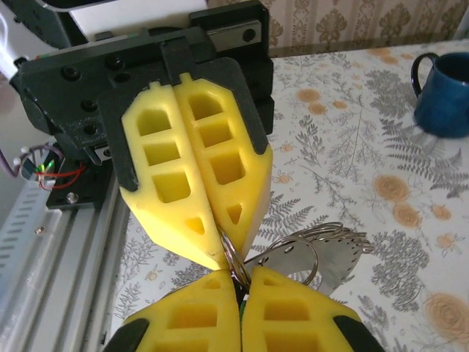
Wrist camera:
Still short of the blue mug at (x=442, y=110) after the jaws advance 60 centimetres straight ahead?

No.

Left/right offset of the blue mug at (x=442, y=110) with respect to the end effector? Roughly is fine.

Right by 27 centimetres.

